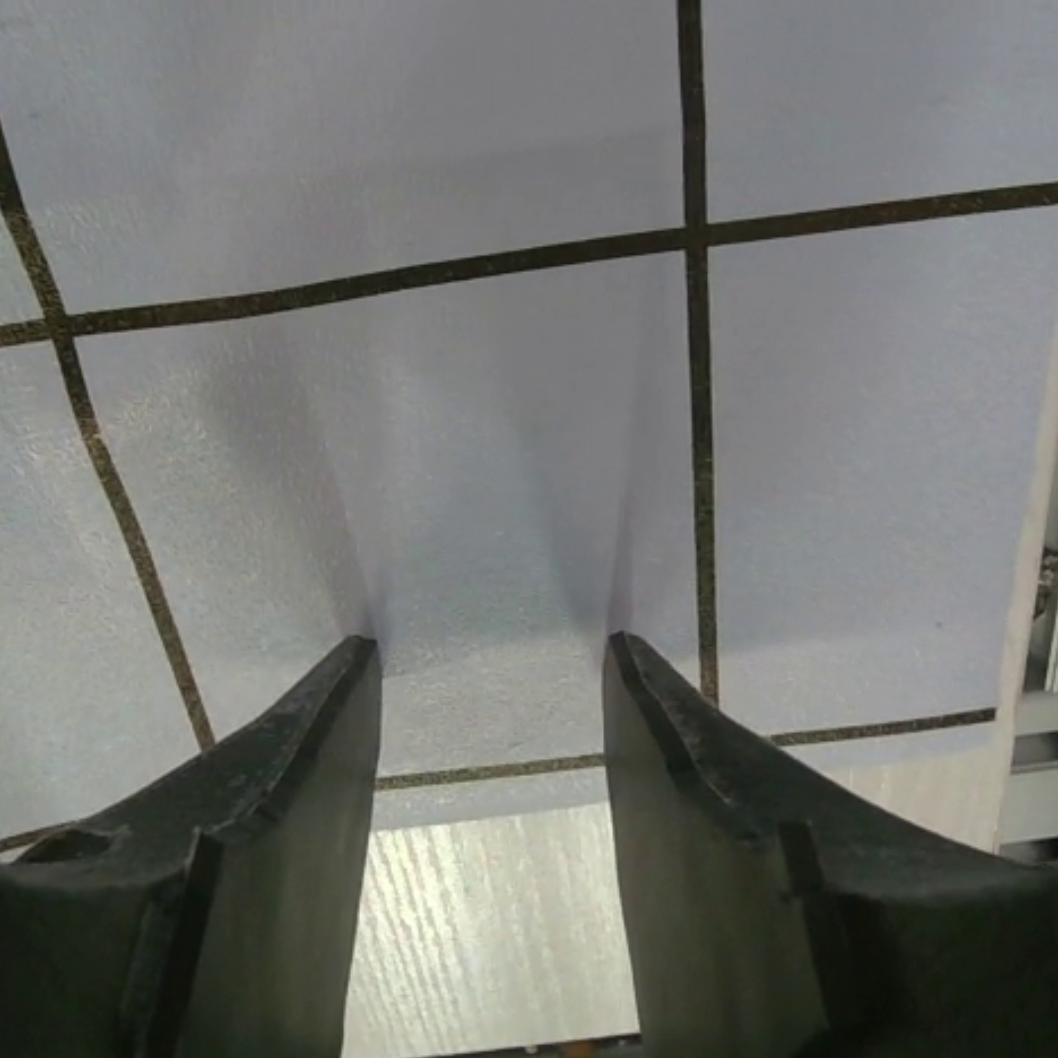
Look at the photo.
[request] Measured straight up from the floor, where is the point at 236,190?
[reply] It's 0.0 centimeters up.
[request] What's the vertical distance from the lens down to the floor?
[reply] It's 12.3 centimeters up.
